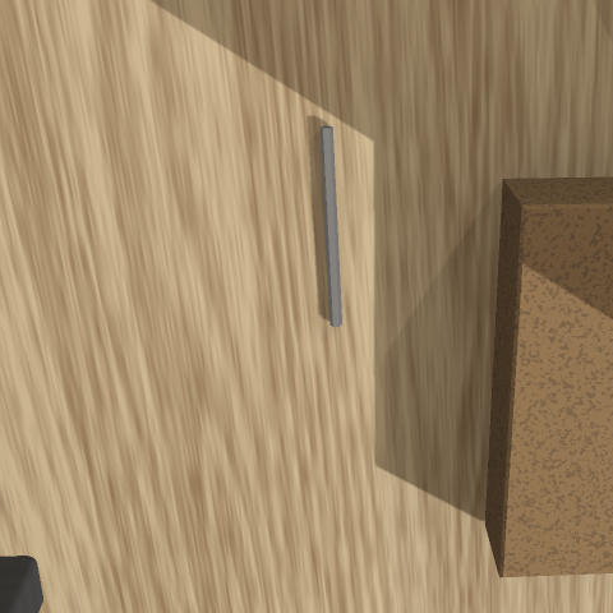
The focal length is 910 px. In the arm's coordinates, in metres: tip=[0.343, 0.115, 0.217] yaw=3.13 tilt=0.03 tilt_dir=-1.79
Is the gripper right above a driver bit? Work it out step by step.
Driver bit: at (331, 225)
Going straight down, the gripper lands at: (330, 245)
Offset right in the image: about 0.000 m
Offset up in the image: about 0.005 m
Image right, in the arm's axes = (cos(yaw), sin(yaw)) = (cos(3.13), sin(3.13)) = (-1.000, 0.012)
Image up, in the arm's axes = (-sin(yaw), cos(yaw)) = (-0.012, -1.000)
Move = offset right * image right + offset up * image up = 0.000 * (-1.000, 0.012) + 0.005 * (-0.012, -1.000) = (0.000, -0.005) m
Target = tip + move = (0.343, 0.115) + (0.000, -0.005) = (0.343, 0.110) m
Distance to move = sqrt(0.000^2 + (-0.005)^2) = 0.005 m
Lined up (within 0.02 m)? 0.005 < 0.02, so yes
